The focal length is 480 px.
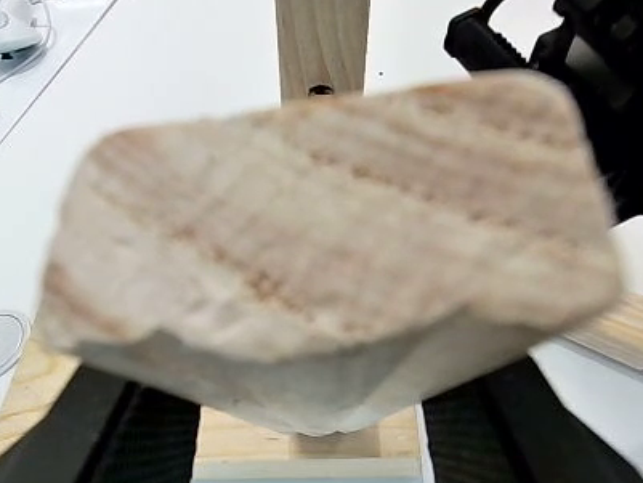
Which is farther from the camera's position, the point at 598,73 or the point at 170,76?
the point at 170,76

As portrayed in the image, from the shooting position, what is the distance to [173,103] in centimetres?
48.1

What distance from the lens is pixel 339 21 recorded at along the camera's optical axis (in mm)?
141

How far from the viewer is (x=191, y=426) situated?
84mm

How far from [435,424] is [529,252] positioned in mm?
48

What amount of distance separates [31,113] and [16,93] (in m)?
0.050

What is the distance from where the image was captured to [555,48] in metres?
0.170

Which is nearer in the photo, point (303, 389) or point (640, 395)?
point (303, 389)

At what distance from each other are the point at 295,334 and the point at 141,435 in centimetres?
3.1

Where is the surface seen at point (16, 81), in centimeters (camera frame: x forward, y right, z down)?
(55.6, -33.9, -17.7)

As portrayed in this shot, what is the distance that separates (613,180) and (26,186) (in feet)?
1.474

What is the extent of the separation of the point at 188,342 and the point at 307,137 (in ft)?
0.090

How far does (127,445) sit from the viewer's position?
60 millimetres

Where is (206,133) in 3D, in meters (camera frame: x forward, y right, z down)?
(0.059, -0.014, -0.013)

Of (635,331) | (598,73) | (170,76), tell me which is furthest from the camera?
(170,76)

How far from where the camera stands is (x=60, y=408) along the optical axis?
2.40 inches

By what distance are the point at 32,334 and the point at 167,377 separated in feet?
1.063

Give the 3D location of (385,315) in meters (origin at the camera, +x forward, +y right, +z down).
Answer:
(0.051, 0.007, 0.008)

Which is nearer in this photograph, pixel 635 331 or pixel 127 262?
pixel 127 262

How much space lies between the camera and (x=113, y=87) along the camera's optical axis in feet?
1.694

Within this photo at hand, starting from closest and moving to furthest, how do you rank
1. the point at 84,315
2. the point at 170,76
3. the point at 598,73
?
the point at 84,315 < the point at 598,73 < the point at 170,76

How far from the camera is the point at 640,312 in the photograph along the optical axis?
0.259 m

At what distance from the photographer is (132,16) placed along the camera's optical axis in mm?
604
